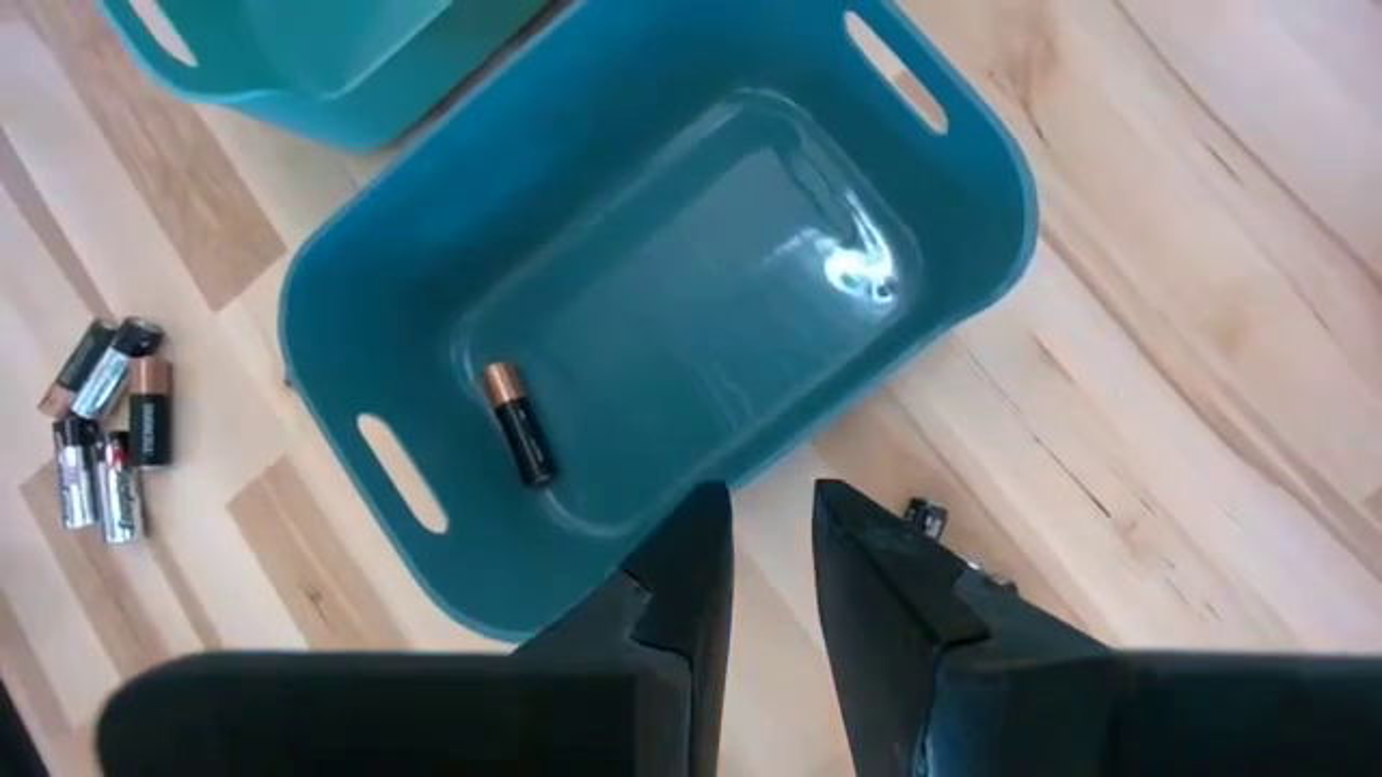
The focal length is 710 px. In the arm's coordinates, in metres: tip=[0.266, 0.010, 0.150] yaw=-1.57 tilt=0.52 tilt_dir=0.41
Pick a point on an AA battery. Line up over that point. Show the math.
AA battery: pixel (506, 389)
Spot straight below the gripper: (825, 492)
Gap right in the picture: about -0.121 m
Gap up in the picture: about 0.039 m
Picture right, in the arm's axes = (cos(yaw), sin(yaw)) = (cos(-1.57), sin(-1.57)) = (0.001, -1.000)
Picture up, in the arm's axes = (-sin(yaw), cos(yaw)) = (1.000, 0.001)
Move = gap right * picture right + gap up * picture up = -0.121 * (0.001, -1.000) + 0.039 * (1.000, 0.001) = (0.039, 0.121) m
Goal = tip + move = (0.266, 0.010) + (0.039, 0.121) = (0.305, 0.131) m
Distance to move = sqrt(0.039^2 + 0.121^2) = 0.127 m
Lined up before the move (within 0.02 m)? 0.127 >= 0.02, so no
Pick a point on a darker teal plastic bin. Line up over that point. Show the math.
Darker teal plastic bin: pixel (683, 225)
Spot straight below the gripper: (825, 492)
Gap right in the picture: about -0.054 m
Gap up in the picture: about 0.104 m
Picture right, in the arm's axes = (cos(yaw), sin(yaw)) = (cos(-1.57), sin(-1.57)) = (0.001, -1.000)
Picture up, in the arm's axes = (-sin(yaw), cos(yaw)) = (1.000, 0.001)
Move = gap right * picture right + gap up * picture up = -0.054 * (0.001, -1.000) + 0.104 * (1.000, 0.001) = (0.104, 0.054) m
Goal = tip + move = (0.266, 0.010) + (0.104, 0.054) = (0.370, 0.064) m
Distance to move = sqrt(0.104^2 + 0.054^2) = 0.117 m
Lined up before the move (within 0.02 m)? 0.117 >= 0.02, so no
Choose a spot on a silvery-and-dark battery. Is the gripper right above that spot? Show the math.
Silvery-and-dark battery: pixel (137, 337)
Spot straight below the gripper: (825, 492)
Gap right in the picture: about -0.305 m
Gap up in the picture: about 0.066 m
Picture right, in the arm's axes = (cos(yaw), sin(yaw)) = (cos(-1.57), sin(-1.57)) = (0.001, -1.000)
Picture up, in the arm's axes = (-sin(yaw), cos(yaw)) = (1.000, 0.001)
Move = gap right * picture right + gap up * picture up = -0.305 * (0.001, -1.000) + 0.066 * (1.000, 0.001) = (0.066, 0.305) m
Goal = tip + move = (0.266, 0.010) + (0.066, 0.305) = (0.332, 0.315) m
Distance to move = sqrt(0.066^2 + 0.305^2) = 0.312 m
Lined up (within 0.02 m)? 0.312 >= 0.02, so no
